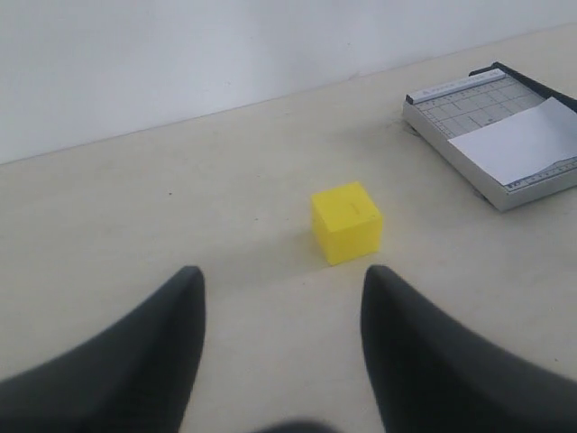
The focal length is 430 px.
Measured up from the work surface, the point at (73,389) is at 34.9 centimetres.
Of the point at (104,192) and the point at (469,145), the point at (469,145) is higher.
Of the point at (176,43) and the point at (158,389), the point at (176,43) is lower.
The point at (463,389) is 34.1 centimetres above the work surface.
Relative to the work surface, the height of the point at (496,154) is 3.8 centimetres.
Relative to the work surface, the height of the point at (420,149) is 0.0 centimetres.
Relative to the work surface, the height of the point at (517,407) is 34.8 centimetres.
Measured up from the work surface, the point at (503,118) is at 3.8 centimetres.
